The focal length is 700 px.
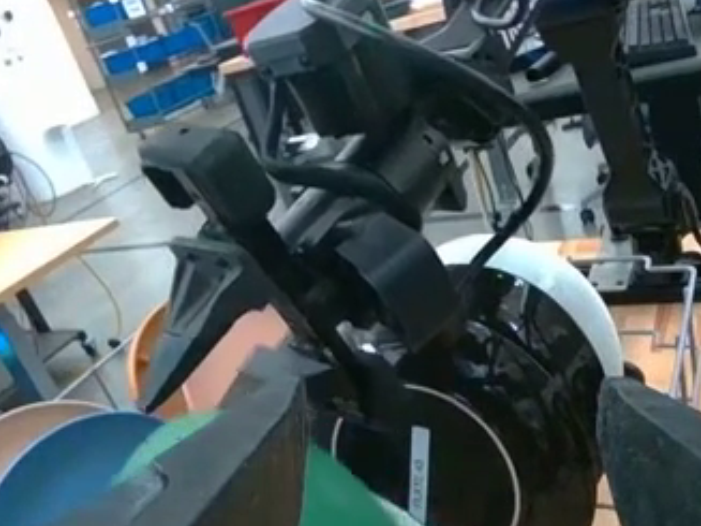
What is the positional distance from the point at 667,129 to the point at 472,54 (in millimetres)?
875

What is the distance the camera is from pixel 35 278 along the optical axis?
1958 mm

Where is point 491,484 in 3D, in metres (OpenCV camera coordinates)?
(0.089, 0.138, 0.424)

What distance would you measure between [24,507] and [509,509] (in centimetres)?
31.1

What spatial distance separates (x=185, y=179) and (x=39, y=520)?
11.80 inches

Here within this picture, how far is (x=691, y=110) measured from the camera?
1123 millimetres

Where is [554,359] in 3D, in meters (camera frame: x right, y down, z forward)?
(0.136, 0.064, 0.454)

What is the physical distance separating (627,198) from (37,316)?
3.054m

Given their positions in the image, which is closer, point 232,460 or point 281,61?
point 232,460

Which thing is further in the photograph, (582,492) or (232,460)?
(582,492)

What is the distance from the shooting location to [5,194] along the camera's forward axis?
296.3cm

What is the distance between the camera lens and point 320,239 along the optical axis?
0.329 m

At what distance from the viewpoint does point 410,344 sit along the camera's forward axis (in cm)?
31.8

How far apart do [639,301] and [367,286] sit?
22.49 inches

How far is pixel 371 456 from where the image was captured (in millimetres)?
461

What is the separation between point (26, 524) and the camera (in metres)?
0.456

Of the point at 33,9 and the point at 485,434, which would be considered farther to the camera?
the point at 33,9

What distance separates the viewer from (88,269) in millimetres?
3944

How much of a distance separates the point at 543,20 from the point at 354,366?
403 mm

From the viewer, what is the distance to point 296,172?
0.345 metres

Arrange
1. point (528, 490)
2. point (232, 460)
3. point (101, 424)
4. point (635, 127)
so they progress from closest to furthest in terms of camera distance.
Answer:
point (232, 460), point (528, 490), point (101, 424), point (635, 127)

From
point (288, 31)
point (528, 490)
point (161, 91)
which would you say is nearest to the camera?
point (288, 31)

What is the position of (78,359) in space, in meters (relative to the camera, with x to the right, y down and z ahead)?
(-1.206, 0.432, 3.152)
